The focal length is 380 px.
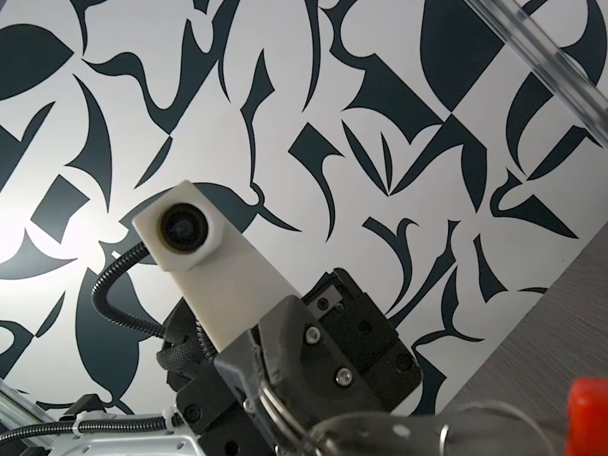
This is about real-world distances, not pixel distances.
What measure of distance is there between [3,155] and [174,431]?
0.596m

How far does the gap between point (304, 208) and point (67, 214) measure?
40.3 centimetres

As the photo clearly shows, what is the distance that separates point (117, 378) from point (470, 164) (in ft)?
2.407

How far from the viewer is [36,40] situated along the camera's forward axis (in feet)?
2.198

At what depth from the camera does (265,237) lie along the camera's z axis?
67.9 centimetres

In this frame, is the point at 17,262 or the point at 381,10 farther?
the point at 17,262

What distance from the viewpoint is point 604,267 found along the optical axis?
0.508 m

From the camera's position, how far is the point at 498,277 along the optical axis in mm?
656

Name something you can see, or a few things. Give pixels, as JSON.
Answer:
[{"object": "silver split ring", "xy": [281, 413]}]

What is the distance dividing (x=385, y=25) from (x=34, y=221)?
66.5 centimetres

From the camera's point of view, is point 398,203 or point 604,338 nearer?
point 604,338

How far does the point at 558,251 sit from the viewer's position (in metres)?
0.643

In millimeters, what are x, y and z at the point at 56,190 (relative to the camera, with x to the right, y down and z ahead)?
(-416, -55, 693)

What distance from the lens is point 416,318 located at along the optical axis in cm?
67.6

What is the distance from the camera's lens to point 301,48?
2.114 ft

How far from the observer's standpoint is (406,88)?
638 mm

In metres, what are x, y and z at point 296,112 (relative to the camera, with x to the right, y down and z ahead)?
(-0.010, -0.176, 0.654)
